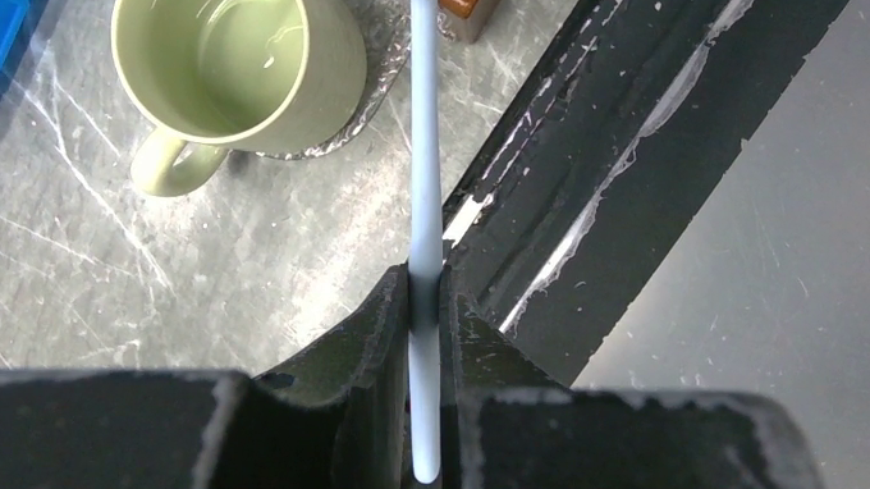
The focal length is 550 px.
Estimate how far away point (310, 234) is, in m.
0.342
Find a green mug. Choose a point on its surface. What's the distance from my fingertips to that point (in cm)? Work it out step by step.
Where the fingertips would meet: at (428, 279), depth ≈ 14.9 cm
Green mug: at (236, 39), depth ≈ 32.2 cm
Ahead = object depth - fingertip depth = 32.2 - 14.9 = 17.3 cm
Right of the fingertips ≈ -12.0 cm
Down from the fingertips ≈ -12.0 cm
Straight-line distance = sqrt(ahead^2 + right^2 + down^2) = sqrt(17.3^2 + (-12.0)^2 + (-12.0)^2) = 24.2 cm
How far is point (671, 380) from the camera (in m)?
0.334
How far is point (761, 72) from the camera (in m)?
0.307
